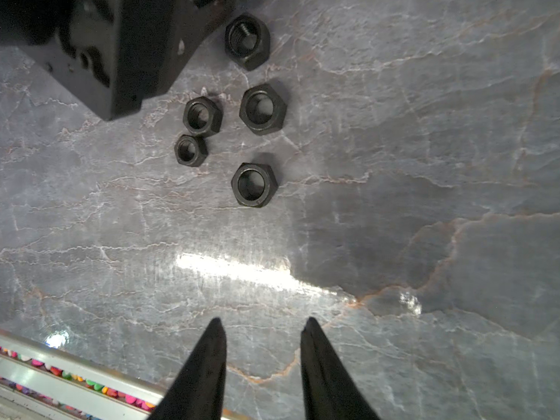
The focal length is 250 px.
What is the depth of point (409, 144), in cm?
13.1
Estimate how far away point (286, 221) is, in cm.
15.1
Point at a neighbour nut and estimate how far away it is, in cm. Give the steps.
Position in the image: (203, 113)
Opposite edges: (183, 113), (221, 120)
Size in the image = sqrt((221 - 183)^2 + (120 - 113)^2) = 39 px
Actual size ≈ 2.3 cm
Distance from the camera = focal length * actual size / size in the image = 250 * 2.3 / 39 = 14.7 cm
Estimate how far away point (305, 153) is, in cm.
14.6
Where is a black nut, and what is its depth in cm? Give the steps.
Position in the image: (262, 116)
Opposite edges: (246, 91), (279, 129)
Size in the image = sqrt((279 - 246)^2 + (129 - 91)^2) = 50 px
Actual size ≈ 2.7 cm
Distance from the camera = focal length * actual size / size in the image = 250 * 2.7 / 50 = 13.5 cm
